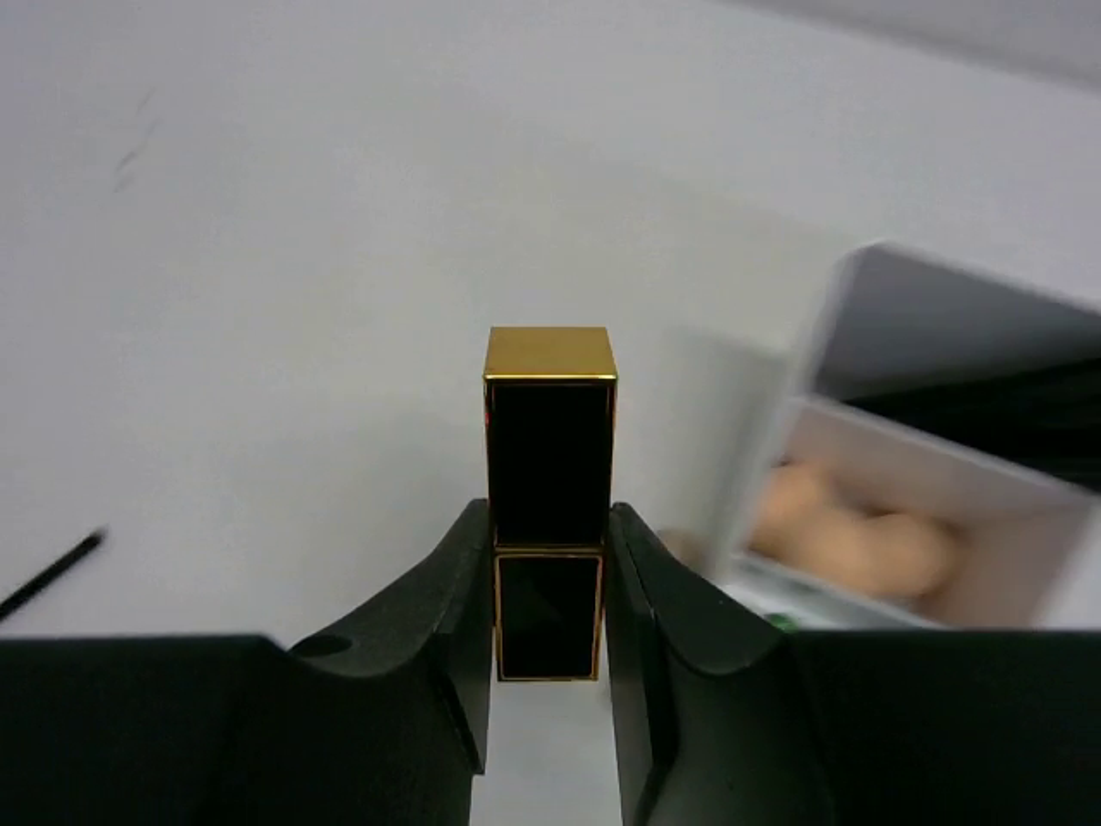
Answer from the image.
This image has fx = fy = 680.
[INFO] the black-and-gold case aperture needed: 2.2cm
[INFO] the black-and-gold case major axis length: 7.4cm
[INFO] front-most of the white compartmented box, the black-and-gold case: the black-and-gold case
